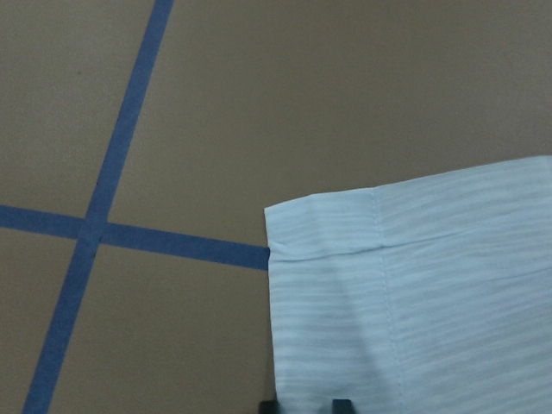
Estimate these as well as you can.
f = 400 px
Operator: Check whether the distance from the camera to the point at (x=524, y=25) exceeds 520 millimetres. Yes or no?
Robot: No.
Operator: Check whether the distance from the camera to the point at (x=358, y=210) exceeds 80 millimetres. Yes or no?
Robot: Yes.
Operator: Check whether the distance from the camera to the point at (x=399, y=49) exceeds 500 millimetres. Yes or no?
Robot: No.
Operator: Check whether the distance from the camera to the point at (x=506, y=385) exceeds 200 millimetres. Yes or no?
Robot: No.
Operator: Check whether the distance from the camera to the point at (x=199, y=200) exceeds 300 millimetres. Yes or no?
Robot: No.
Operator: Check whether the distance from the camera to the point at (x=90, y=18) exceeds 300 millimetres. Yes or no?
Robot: No.
